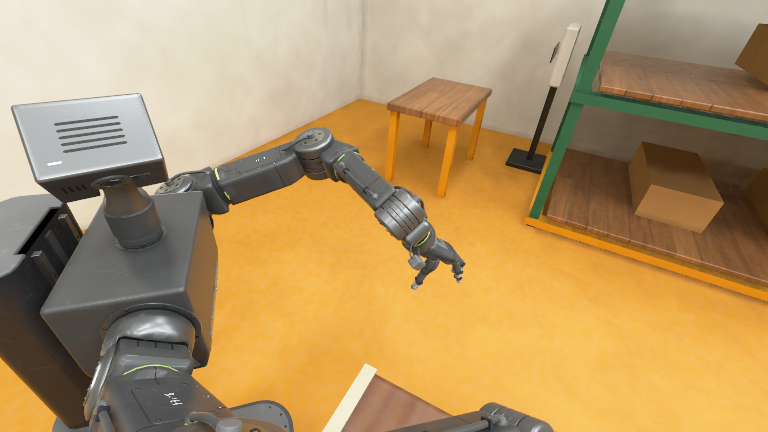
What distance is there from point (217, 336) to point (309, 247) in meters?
0.793

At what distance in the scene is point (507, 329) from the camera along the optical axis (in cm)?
195.2

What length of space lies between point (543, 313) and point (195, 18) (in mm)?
3103

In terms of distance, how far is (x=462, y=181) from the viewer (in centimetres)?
327.6

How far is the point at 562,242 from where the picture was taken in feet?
8.616

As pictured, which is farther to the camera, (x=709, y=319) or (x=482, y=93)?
(x=482, y=93)

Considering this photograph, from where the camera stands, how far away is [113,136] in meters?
0.408

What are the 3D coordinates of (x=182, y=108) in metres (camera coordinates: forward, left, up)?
(2.720, 1.548, 0.826)

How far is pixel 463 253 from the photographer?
244.8cm

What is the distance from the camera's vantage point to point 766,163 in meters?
3.343

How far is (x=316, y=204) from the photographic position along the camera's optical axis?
280.9 cm

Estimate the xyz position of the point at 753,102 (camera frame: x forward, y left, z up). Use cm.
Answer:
(202.0, -210.8, 64.8)

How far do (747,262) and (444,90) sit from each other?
248.5cm

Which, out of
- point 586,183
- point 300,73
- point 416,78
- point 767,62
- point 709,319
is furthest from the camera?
point 416,78

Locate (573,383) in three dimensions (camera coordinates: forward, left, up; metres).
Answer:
(1.718, -0.919, -0.813)

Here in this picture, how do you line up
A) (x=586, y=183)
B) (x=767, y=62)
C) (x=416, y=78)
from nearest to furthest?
(x=767, y=62) < (x=586, y=183) < (x=416, y=78)

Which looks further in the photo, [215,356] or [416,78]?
[416,78]

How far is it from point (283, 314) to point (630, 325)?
1.968 metres

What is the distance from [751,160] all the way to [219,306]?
4754 mm

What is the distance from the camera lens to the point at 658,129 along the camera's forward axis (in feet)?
11.817

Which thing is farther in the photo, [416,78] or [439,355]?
[416,78]

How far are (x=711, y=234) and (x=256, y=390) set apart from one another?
3.205m

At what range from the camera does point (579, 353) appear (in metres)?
1.858
